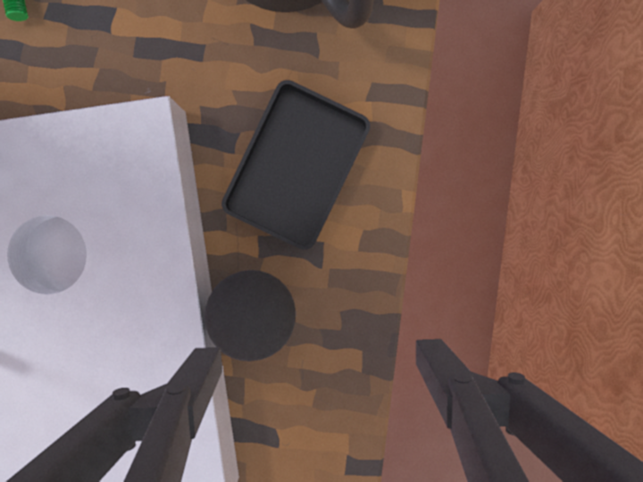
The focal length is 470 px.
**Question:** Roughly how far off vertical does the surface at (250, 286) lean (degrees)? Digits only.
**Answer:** 43

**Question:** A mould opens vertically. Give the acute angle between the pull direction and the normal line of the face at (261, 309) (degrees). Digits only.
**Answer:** 25

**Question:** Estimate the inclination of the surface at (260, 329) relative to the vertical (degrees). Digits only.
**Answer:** 68

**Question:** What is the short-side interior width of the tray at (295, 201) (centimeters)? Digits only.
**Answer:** 5

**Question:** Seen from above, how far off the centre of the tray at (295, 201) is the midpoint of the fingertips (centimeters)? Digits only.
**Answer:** 8

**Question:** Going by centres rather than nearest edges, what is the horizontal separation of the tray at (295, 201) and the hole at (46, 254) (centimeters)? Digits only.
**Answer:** 12

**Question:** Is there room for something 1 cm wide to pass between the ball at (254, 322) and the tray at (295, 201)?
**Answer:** yep

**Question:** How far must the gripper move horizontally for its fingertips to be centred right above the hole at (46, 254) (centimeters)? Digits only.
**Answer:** 13

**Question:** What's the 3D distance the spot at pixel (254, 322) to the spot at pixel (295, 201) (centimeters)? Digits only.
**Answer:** 7

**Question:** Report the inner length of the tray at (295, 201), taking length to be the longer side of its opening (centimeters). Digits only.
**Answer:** 7

